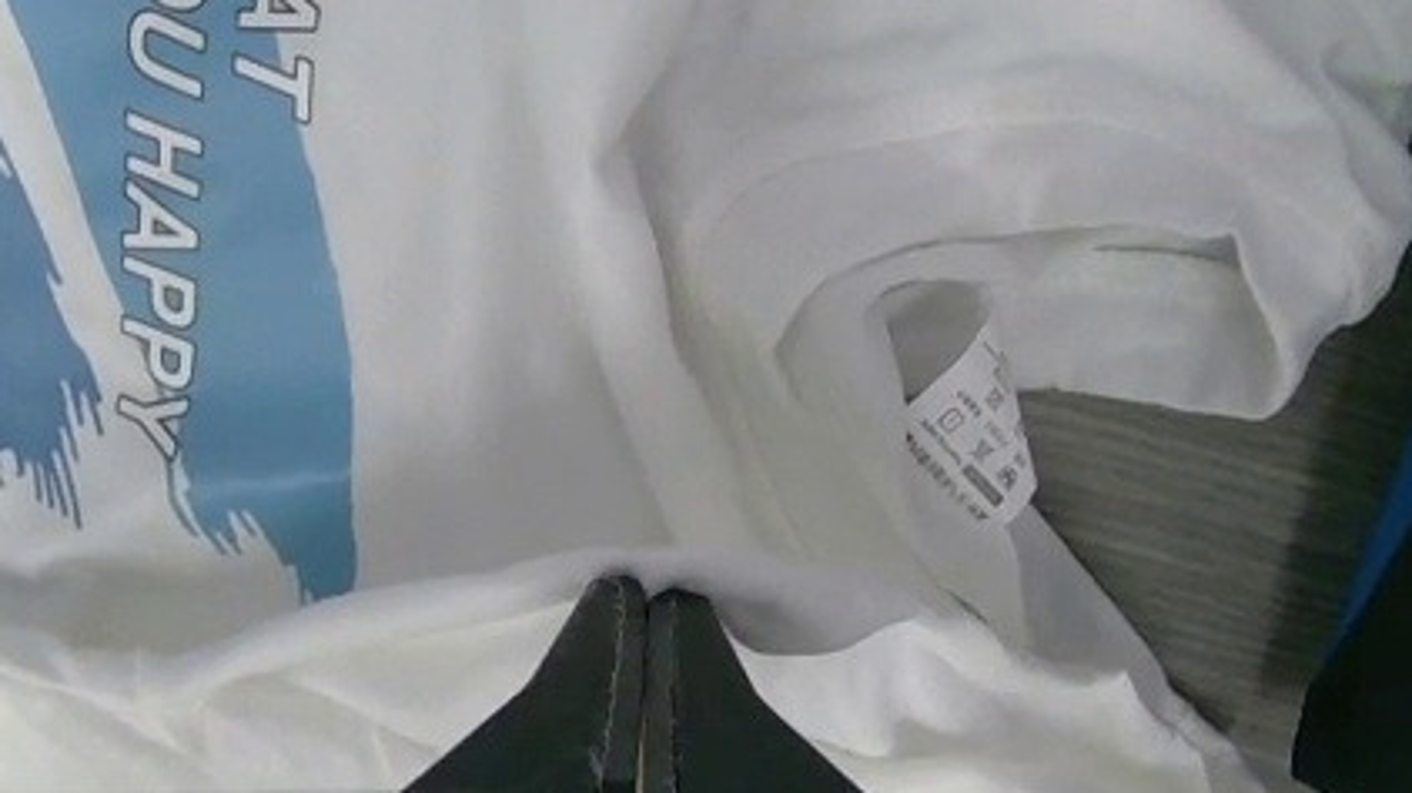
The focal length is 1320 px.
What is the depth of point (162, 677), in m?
0.211
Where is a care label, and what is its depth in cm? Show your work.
Pixel: (961, 419)
Endpoints: (947, 371), (994, 525)
Apparent size = sqrt((994 - 947)^2 + (525 - 371)^2) = 161 px
Actual size: about 2.4 cm
Distance = focal length * actual size / apparent size = 1320 * 2.4 / 161 = 19.7 cm
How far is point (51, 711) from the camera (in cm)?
22.1
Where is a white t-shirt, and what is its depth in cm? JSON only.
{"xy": [359, 135], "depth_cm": 20.4}
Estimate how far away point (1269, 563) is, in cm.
22.3
